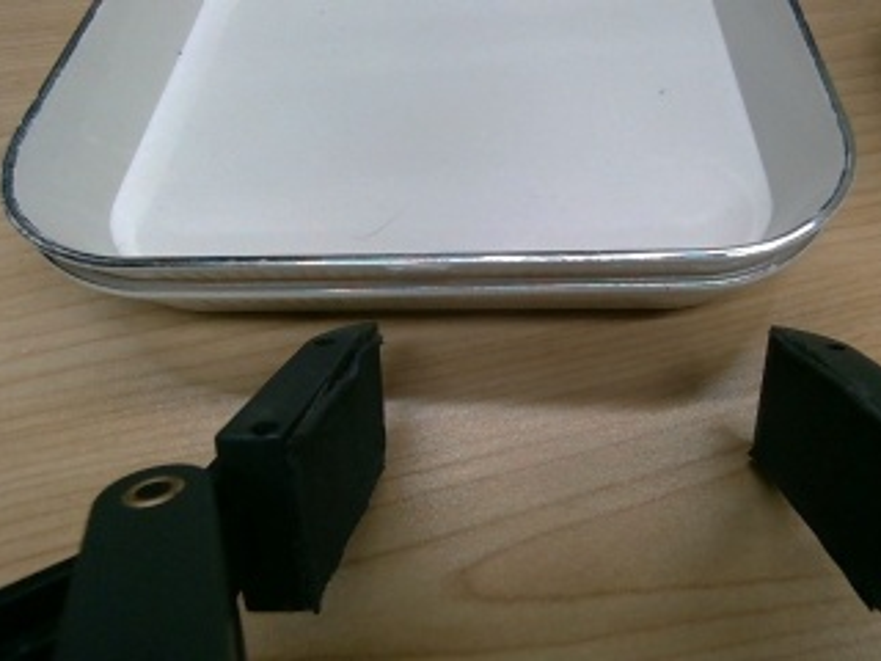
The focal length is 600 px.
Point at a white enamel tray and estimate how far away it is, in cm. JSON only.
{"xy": [282, 152], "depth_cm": 13.5}
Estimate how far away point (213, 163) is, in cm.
13.4
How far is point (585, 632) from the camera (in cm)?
9.0
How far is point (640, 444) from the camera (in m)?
0.105
